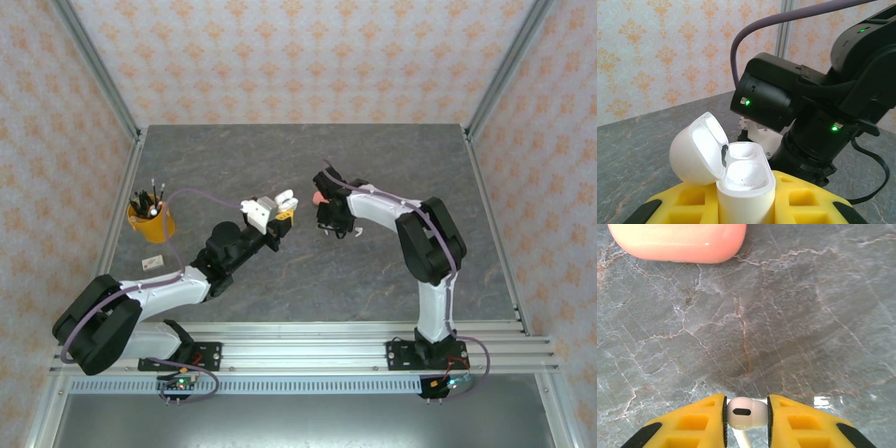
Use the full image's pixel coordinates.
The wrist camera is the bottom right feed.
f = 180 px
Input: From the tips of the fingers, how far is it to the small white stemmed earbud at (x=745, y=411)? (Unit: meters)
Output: 0.009
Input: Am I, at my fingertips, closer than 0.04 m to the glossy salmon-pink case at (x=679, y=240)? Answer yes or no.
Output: No.
